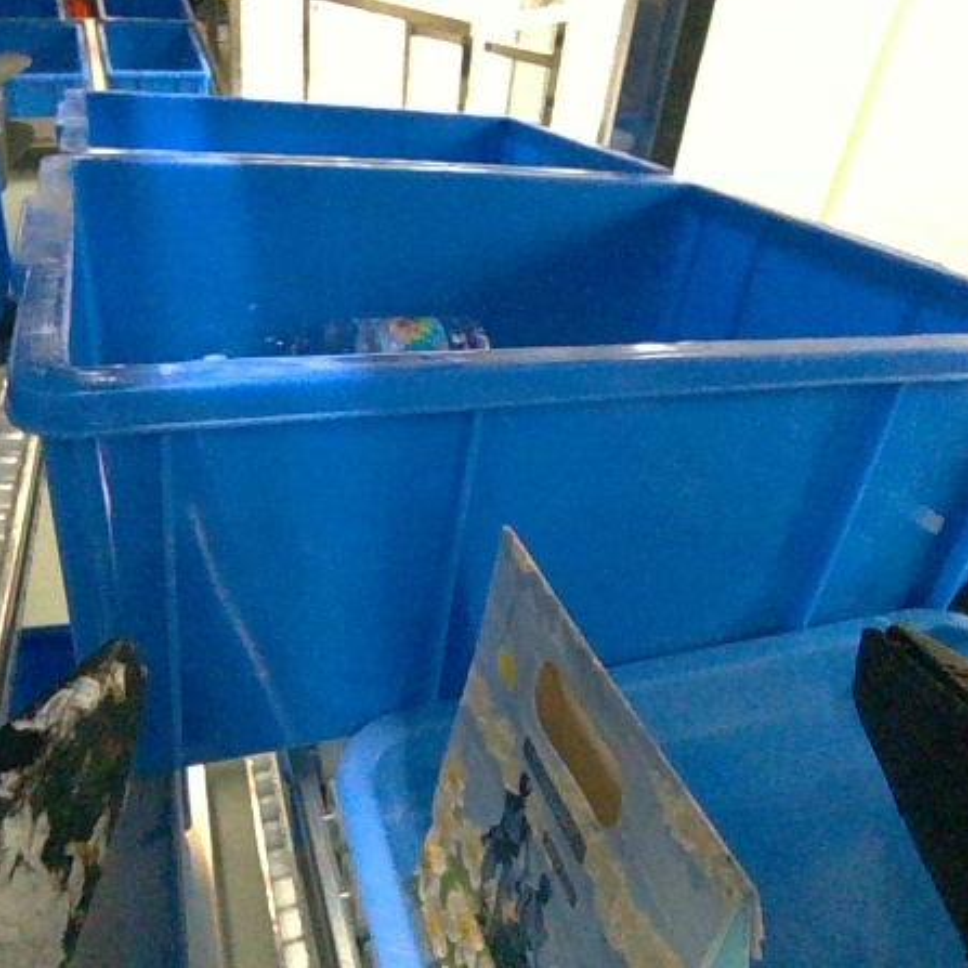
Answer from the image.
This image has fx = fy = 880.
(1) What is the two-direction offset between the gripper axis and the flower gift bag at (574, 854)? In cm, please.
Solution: right by 2.6, down by 12.0
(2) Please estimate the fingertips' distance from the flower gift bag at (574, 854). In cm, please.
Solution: 13.7
